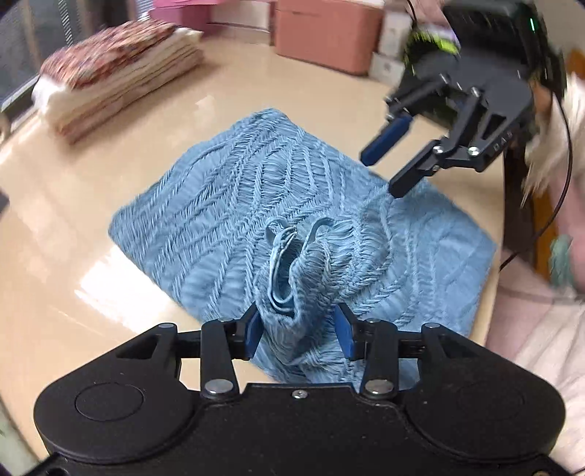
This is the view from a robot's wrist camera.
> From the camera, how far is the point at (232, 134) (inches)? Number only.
9.7
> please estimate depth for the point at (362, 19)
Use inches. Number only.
11.9
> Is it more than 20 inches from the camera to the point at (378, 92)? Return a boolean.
false
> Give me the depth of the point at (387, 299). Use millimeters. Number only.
163
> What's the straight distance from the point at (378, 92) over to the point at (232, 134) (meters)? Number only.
0.257
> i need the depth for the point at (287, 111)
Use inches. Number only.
12.1
